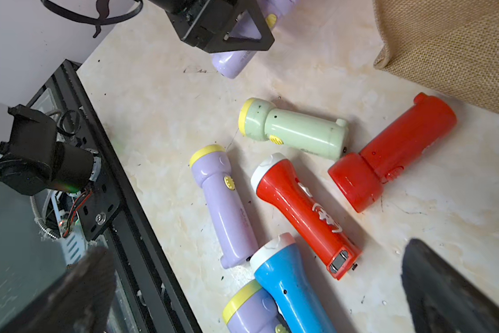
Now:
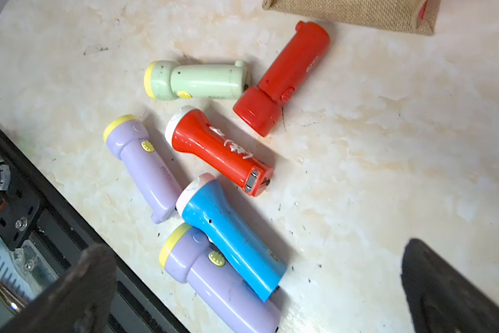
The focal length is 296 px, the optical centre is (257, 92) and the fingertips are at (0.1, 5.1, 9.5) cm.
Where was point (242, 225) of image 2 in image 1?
[318, 308]
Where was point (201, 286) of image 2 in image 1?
out of view
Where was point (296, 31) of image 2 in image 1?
[415, 103]
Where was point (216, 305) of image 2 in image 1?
out of view
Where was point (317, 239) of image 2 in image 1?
out of view
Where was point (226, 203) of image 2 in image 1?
[303, 275]
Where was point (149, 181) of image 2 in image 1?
[225, 220]
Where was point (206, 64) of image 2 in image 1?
[303, 113]
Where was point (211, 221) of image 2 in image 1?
[286, 292]
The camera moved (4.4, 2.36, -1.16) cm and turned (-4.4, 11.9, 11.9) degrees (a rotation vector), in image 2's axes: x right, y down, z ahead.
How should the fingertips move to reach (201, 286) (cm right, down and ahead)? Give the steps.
Same point in image 1: out of view, so can't triangulate
Depth by eye: about 27.0 cm
Right of the camera: about -5.1 cm
Down from the camera: about 16.5 cm
Offset = (right, down, depth) - fingertips = (-5.1, 16.5, 27.0) - (0.1, 5.1, 9.5) = (-5.2, 11.4, 17.5) cm
Between the fingers? no
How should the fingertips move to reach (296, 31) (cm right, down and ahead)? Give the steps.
Same point in image 1: (415, 103)
Lens distortion: small
Corrected for the turn = (415, 103) rotated by (4.4, -11.9, -11.9) degrees = (340, 56)
Parallax in x = 340 - 296 = 44 px
Pixels from centre = 340 - 257 = 83 px
Depth = (focal length * move right - pixels from centre * move ahead) / parallax = (296 * 4.4 - 83 * (-1.16)) / 44 = (1302.4 - (-96.28)) / 44 = 1398.68 / 44 = 31.8 cm
Right of the camera: about 4.2 cm
Down from the camera: about -6.1 cm
Offset = (right, down, depth) - fingertips = (4.2, -6.1, 31.8) - (0.1, 5.1, 9.5) = (4.1, -11.2, 22.3) cm
Between the fingers? no
